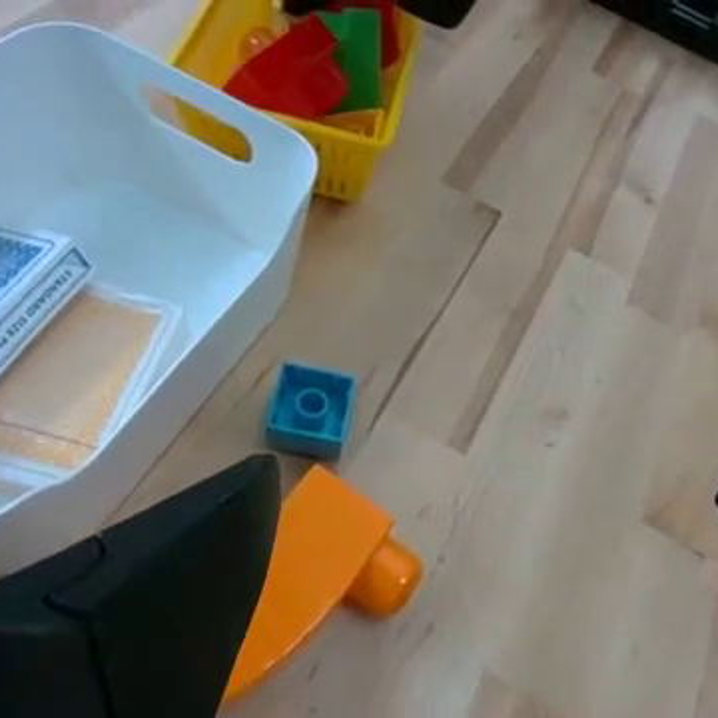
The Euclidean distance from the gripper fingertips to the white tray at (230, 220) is 24.9 centimetres.
